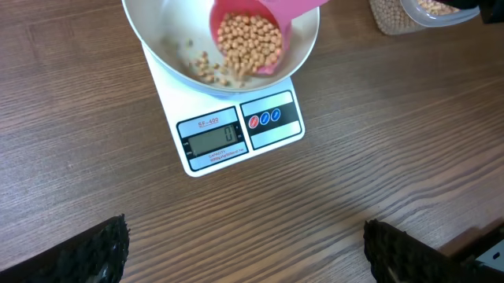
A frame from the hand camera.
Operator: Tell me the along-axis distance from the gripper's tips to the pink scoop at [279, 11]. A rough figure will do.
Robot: 225mm or so.
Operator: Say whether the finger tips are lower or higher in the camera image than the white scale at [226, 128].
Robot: In the camera image, the finger tips appear lower than the white scale at [226, 128].
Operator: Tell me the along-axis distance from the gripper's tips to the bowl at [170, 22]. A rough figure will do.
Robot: 213mm or so.
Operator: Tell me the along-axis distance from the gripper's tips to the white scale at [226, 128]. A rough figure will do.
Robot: 192mm or so.
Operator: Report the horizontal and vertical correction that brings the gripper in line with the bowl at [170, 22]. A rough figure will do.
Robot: That's 83mm to the left and 68mm up.
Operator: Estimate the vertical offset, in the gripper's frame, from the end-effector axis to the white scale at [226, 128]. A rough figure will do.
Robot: It's 40mm down in the gripper's frame.
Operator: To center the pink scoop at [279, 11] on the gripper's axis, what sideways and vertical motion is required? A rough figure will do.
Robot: The gripper should go 27mm to the right and 78mm up.
